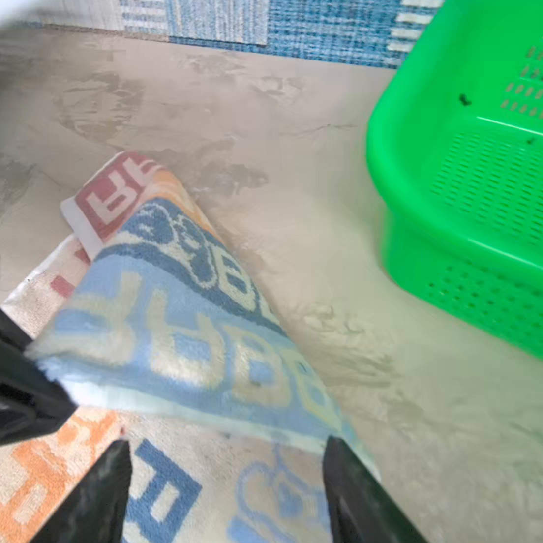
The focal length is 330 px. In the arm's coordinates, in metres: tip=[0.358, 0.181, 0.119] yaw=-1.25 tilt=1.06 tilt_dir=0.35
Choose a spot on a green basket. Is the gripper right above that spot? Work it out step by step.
Green basket: at (526, 187)
Spot straight below the gripper: (235, 485)
Gap right in the picture ≈ 0.234 m
Gap up in the picture ≈ 0.185 m
Picture right, in the arm's axes = (cos(yaw), sin(yaw)) = (cos(-1.25), sin(-1.25)) = (0.315, -0.949)
Picture up, in the arm's axes = (-sin(yaw), cos(yaw)) = (0.949, 0.315)
Move = gap right × picture right + gap up × picture up = 0.234 × (0.315, -0.949) + 0.185 × (0.949, 0.315) = (0.249, -0.164) m
Target = tip + move = (0.358, 0.181) + (0.249, -0.164) = (0.607, 0.017) m
Distance to move = √(0.249² + (-0.164)²) = 0.298 m
Lined up (within 0.02 m)? 0.298 ≥ 0.02, so no
